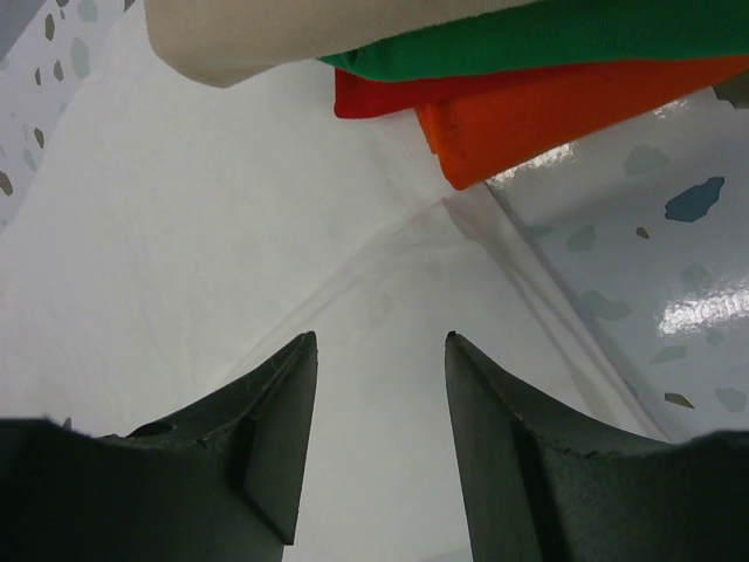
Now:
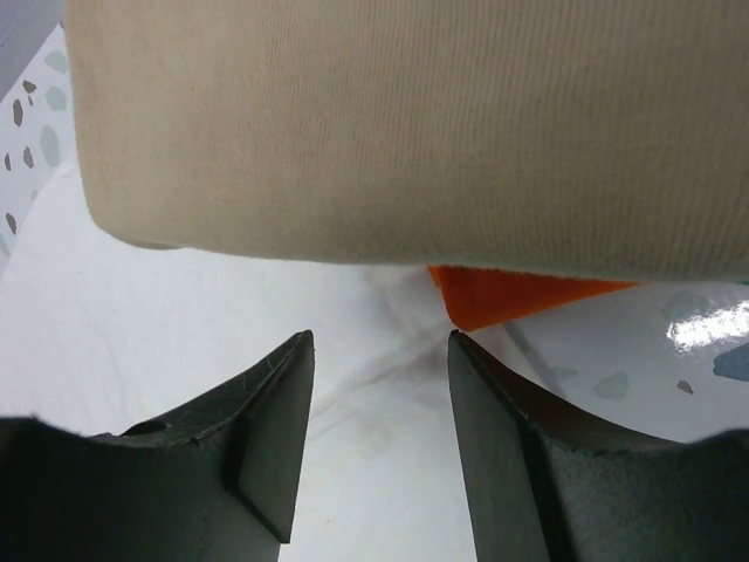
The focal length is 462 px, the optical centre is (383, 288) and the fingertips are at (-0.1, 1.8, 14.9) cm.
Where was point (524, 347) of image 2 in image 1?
[507, 209]
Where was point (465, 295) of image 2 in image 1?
[456, 149]
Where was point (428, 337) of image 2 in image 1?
[423, 205]
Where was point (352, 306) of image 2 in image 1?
[357, 181]
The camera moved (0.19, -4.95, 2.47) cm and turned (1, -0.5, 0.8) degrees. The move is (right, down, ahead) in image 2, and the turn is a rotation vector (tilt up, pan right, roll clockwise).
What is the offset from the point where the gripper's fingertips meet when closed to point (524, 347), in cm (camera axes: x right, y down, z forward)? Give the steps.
Match in image 1: (507, 209)
Lens distortion: small
With the camera's turn undone = (507, 209) rotated by (-1, 0.5, -0.8) degrees = (510, 215)
Parallax in y = 215 - 347 = -132 px
Pixels from centre = 215 - 288 = -73 px
Depth = (focal length · move down - pixels from centre · move ahead) / parallax = (462 · (-4.95) - (-73) · 2.47) / (-132) = (-2286.9 - (-180.31)) / (-132) = -2106.59 / (-132) = 16.0 cm
Right of the camera = (x - centre x) · depth / focal length = (524 - 383) · 16.0 / 462 = 4.9 cm
Down from the camera = (y - centre y) · depth / focal length = (347 - 288) · 16.0 / 462 = 2.0 cm
From the fingertips = (right, down, depth) - fingertips = (4.9, 2.0, 16.0) - (-0.1, 1.8, 14.9) = (5.0, 0.2, 1.1) cm
Would the fingertips close on that exact spot? no
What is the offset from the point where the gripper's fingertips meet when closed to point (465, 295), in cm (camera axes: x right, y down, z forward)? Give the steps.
Match in image 1: (456, 149)
Lens distortion: small
With the camera's turn undone = (456, 149) rotated by (-1, 0.5, -0.8) degrees = (458, 157)
Parallax in y = 157 - 295 = -138 px
Pixels from centre = 157 - 288 = -131 px
Depth = (focal length · move down - pixels from centre · move ahead) / parallax = (462 · (-4.95) - (-131) · 2.47) / (-138) = (-2286.9 - (-323.57)) / (-138) = -1963.33 / (-138) = 14.2 cm
Right of the camera = (x - centre x) · depth / focal length = (465 - 383) · 14.2 / 462 = 2.5 cm
Down from the camera = (y - centre y) · depth / focal length = (295 - 288) · 14.2 / 462 = 0.2 cm
From the fingertips = (right, down, depth) - fingertips = (2.5, 0.2, 14.2) - (-0.1, 1.8, 14.9) = (2.6, -1.6, -0.7) cm
Would the fingertips close on that exact spot? maybe
